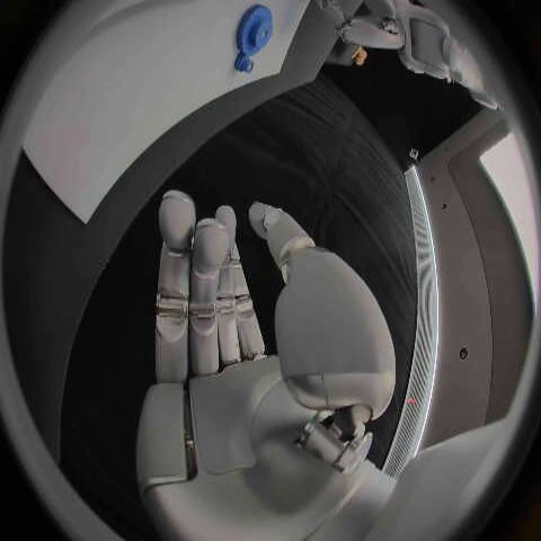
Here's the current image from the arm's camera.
- true distance the spot at (379, 149) to the spot at (340, 213): 1.367 m
- the spot at (325, 160) z-depth: 0.922 m
- Euclidean distance the spot at (325, 160) to the spot at (392, 295): 1.042 m
- nearer to lens (the spot at (379, 149) / the spot at (390, 291)): the spot at (390, 291)
